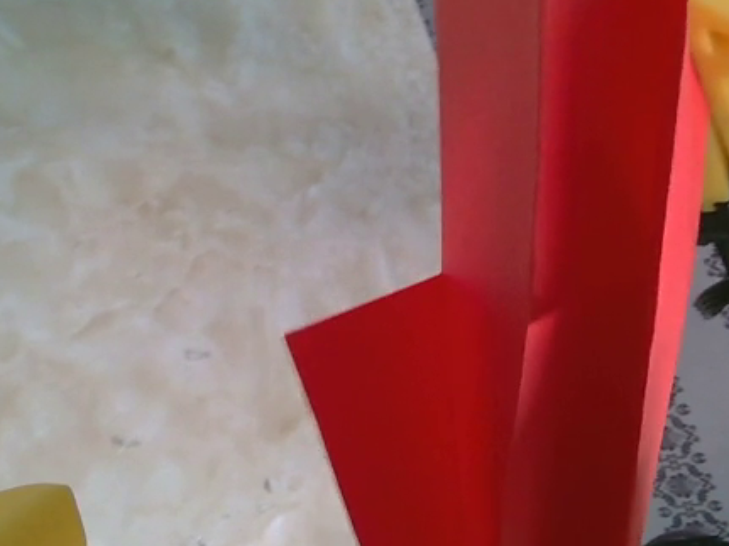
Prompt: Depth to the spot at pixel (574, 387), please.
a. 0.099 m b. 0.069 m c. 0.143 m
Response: a.

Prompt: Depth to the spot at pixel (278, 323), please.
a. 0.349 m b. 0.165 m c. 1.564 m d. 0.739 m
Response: a.

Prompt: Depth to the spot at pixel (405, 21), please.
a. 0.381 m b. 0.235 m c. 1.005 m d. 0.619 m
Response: d.

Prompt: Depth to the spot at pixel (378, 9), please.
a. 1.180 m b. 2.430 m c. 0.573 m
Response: c.

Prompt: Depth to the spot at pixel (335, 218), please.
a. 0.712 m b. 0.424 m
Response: b.

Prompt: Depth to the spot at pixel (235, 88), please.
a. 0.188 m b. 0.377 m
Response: b.

